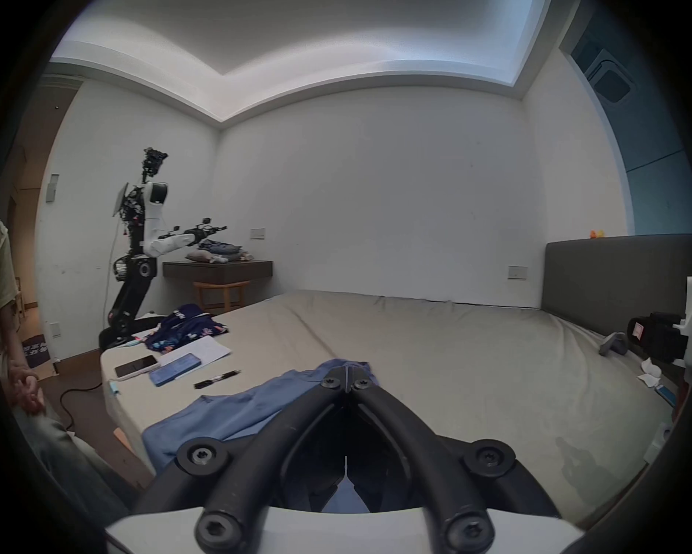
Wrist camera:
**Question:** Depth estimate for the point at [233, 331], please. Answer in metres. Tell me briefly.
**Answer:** The camera is separated from the point at [233, 331] by 0.739 metres.

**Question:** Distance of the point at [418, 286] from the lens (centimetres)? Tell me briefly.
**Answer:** The point at [418, 286] appears at a camera distance of 144.1 centimetres.

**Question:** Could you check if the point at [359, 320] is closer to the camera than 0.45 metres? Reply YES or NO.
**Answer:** NO

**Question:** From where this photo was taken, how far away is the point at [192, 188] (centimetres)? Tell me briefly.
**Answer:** The distance from the camera to the point at [192, 188] is 171.2 centimetres.

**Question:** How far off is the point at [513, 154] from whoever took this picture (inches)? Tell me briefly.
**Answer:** In camera coordinates, the point at [513, 154] has a depth of 43.5 inches.

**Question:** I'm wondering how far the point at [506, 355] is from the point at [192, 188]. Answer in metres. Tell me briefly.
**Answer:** Measured in 3D, the distance from the point at [192, 188] to the point at [506, 355] is 2.754 metres.

